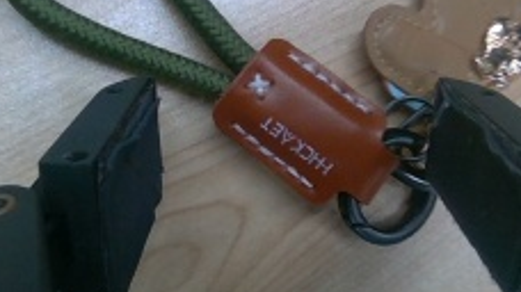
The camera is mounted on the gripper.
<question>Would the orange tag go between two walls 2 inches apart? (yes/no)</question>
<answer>yes</answer>
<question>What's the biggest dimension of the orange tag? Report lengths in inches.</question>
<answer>1.6</answer>
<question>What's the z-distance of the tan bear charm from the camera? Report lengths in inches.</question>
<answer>5.0</answer>
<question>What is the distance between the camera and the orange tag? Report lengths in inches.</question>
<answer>4.2</answer>
